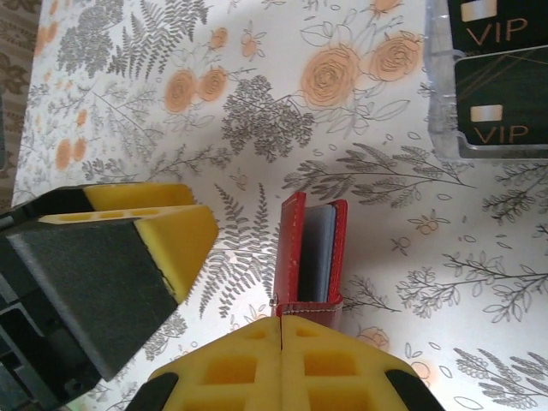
the point at 322,59 distance from viewpoint = 0.218 m
camera depth of the point at 216,314 = 0.245 m
distance from the point at 59,27 to the point at 61,372 = 0.514 m
the point at 357,254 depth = 0.191 m
the point at 61,372 camera distance = 0.116 m
Distance (the point at 443,143, the point at 322,59) = 0.097 m
the point at 59,27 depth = 0.461 m
the point at 216,314 to the point at 456,27 straight line = 0.222 m
